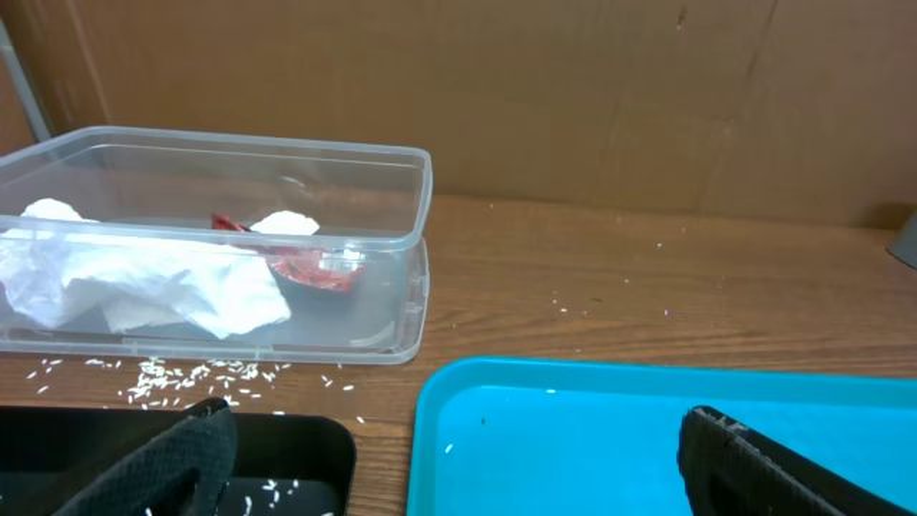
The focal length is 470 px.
Input: You're trying to reach the black tray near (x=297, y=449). Move left or right?
Output: left
Input: Report the distance the black tray lies ahead of the fingertips along the gripper's heading. Report lengths in mm. A rough figure will do.
Output: 105 mm
Input: Teleop question: on the wrist feed, do I drive up or down to aim at the black tray?
Output: down
